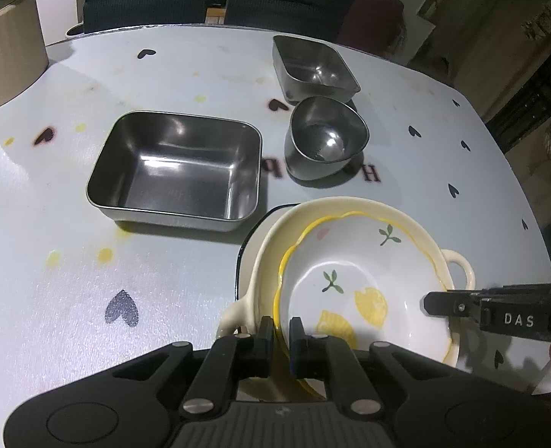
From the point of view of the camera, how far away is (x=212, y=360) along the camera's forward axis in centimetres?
7.9

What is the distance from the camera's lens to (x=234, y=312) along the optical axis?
5.61 inches

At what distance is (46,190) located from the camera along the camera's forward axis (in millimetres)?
217

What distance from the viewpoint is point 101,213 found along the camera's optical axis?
22.4cm

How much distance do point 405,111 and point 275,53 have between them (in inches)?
9.69

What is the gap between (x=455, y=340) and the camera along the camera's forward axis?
0.174 metres

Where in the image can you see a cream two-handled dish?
(459, 263)

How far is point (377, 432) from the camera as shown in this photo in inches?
1.74

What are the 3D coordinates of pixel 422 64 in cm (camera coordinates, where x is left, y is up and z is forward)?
(-141.1, 162.0, 221.4)

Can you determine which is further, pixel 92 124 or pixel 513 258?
pixel 513 258

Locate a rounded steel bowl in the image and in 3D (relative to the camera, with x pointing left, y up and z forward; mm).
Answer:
(326, 138), at (-61, 105, 331)

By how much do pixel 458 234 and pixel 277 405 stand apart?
1.233ft

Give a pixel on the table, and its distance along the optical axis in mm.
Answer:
(55, 216), 209 mm

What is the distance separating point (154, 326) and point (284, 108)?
0.297 meters

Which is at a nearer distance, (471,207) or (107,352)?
(107,352)

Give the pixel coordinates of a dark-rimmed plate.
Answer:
(245,246)

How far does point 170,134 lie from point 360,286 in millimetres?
219

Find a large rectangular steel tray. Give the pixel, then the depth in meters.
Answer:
(176, 170), 0.263 meters

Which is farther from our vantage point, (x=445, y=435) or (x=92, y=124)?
(x=92, y=124)

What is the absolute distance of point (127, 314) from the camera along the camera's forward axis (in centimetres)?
19.2

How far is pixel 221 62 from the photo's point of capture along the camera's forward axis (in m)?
0.373

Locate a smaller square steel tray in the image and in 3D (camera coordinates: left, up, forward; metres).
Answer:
[313,67], at (-0.061, 0.260, 0.417)

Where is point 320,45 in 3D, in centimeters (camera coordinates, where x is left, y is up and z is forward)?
(-7.0, 29.0, 38.9)
